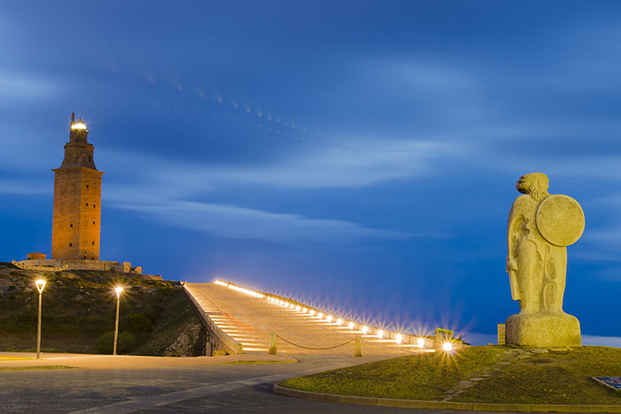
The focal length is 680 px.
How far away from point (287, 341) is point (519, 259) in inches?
642

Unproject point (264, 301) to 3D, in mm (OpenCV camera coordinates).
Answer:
(-4145, 8612, 61344)

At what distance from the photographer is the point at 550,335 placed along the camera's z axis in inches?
646

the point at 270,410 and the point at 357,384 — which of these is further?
the point at 357,384

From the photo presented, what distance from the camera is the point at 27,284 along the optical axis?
72.0 meters

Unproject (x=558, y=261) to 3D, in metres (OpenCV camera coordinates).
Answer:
(6.28, 1.37, 17.12)

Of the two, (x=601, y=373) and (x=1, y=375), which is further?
(x=1, y=375)

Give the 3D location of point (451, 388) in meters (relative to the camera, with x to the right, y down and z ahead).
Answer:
(2.90, 3.72, 13.84)

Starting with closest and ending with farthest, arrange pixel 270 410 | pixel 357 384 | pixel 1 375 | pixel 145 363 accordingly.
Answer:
pixel 270 410, pixel 357 384, pixel 1 375, pixel 145 363

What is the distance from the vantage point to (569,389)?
1316cm

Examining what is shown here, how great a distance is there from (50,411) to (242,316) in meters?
34.3

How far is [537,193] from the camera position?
57.2ft

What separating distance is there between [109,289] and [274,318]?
39.6 metres

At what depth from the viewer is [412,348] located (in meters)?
30.7

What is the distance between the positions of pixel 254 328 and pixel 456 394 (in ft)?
84.7

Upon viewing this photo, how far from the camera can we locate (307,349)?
29453 millimetres

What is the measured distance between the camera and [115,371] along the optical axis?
19.8 metres

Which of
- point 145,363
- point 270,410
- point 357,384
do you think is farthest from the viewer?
point 145,363

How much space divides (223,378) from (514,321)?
7.67 metres

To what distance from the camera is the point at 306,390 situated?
1460cm

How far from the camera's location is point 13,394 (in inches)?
533

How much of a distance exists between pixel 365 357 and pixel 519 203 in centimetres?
1122
